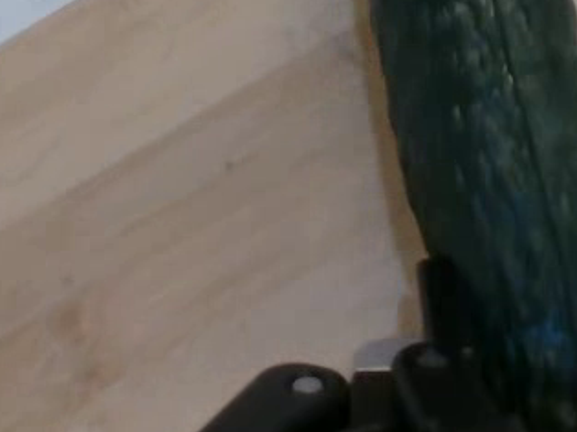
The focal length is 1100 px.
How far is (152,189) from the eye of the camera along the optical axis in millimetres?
280

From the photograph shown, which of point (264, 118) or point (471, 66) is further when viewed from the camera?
point (264, 118)

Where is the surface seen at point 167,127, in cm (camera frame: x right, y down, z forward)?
(-3.1, -2.3, 28.2)

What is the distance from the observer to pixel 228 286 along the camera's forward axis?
27.2 cm

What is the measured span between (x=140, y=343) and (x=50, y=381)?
2.4 centimetres

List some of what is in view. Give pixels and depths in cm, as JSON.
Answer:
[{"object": "board", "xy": [118, 226], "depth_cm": 28.1}, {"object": "cucumber", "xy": [486, 59], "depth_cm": 16.9}]

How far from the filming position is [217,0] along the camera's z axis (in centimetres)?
28.5

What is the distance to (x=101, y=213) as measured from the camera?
283 mm

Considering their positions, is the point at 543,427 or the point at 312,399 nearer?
the point at 312,399

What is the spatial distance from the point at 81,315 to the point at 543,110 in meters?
0.149

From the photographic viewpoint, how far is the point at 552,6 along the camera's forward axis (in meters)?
0.175

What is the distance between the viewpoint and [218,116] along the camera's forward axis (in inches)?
10.99

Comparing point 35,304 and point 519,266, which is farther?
point 35,304

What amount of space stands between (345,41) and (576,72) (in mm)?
107

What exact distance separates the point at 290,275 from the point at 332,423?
0.435ft

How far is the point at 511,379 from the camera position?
0.165 m

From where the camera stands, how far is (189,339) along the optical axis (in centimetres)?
27.2

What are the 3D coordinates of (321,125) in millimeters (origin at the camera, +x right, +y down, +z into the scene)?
(8, -22, 272)
